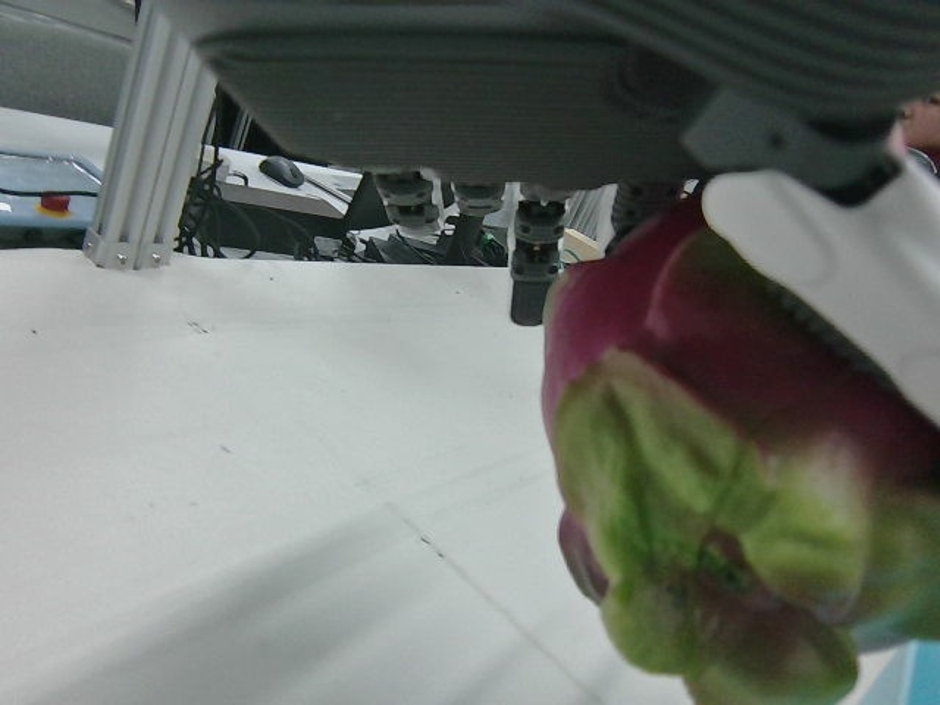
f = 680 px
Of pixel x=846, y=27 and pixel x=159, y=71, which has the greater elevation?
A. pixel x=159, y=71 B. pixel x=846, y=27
B. pixel x=846, y=27

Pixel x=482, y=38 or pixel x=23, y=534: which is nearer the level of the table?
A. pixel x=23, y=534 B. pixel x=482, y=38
A. pixel x=23, y=534

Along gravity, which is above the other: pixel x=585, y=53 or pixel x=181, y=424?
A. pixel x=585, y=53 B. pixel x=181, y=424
A. pixel x=585, y=53

